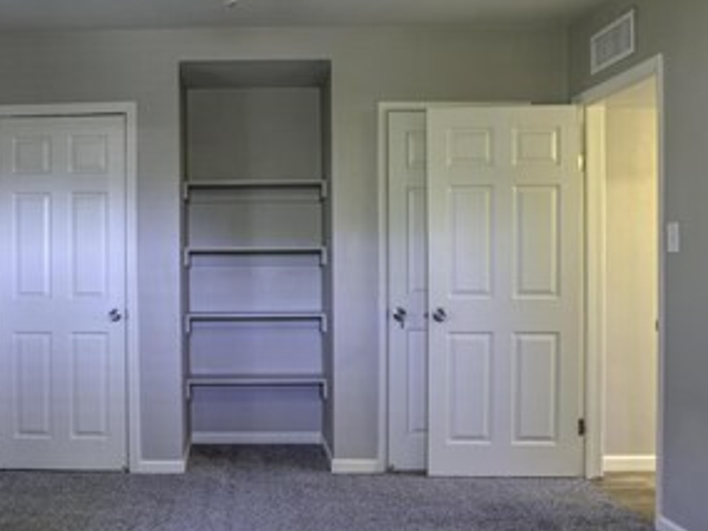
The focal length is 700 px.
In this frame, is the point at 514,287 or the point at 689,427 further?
the point at 514,287

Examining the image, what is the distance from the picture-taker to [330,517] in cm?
327

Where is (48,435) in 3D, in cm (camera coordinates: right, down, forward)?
(-174, 97, 371)

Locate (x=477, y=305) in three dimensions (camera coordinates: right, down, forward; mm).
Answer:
(630, 222, 3951)

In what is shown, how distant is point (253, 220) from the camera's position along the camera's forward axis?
459 cm

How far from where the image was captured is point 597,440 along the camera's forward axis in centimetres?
404

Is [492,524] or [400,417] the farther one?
[400,417]

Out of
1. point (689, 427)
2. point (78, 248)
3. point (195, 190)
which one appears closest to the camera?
point (689, 427)

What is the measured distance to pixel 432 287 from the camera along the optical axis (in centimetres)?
393

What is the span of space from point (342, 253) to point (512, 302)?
3.10 ft

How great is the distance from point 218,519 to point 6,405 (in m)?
1.49

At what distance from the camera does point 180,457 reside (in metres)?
3.83

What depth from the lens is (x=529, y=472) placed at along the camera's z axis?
3982 millimetres

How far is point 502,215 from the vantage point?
3977mm

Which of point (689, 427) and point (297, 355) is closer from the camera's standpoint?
point (689, 427)

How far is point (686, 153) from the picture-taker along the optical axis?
3170 mm

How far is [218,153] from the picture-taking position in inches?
178

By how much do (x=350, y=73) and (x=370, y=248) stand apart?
0.98m

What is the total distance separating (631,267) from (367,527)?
2114mm

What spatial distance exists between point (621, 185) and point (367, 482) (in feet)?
7.10

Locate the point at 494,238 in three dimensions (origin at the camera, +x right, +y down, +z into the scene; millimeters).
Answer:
(721, -141, 3971)

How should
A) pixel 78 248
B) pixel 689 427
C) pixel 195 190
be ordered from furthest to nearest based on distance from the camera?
pixel 195 190 → pixel 78 248 → pixel 689 427

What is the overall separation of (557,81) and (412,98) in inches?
31.9
